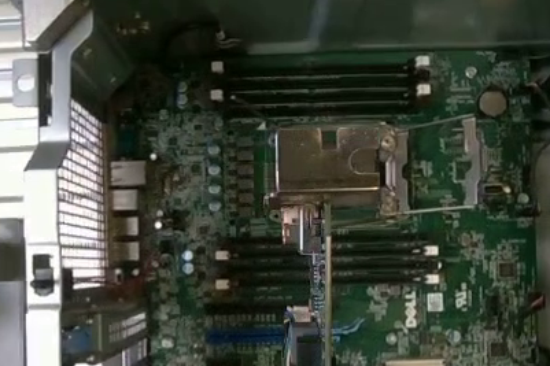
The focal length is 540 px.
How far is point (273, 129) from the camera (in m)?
0.398
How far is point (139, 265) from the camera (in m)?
0.395
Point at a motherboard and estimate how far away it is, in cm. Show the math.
Location: (431, 307)
Endpoints: (146, 281), (535, 263)
Apparent span = √((535 - 146)² + (281 - 263)²) = 389 px
Real span ≈ 28.7 cm
Distance = focal length × real span / apparent span = 540 × 28.7 / 389 = 39.8 cm
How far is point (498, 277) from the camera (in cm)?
39.4
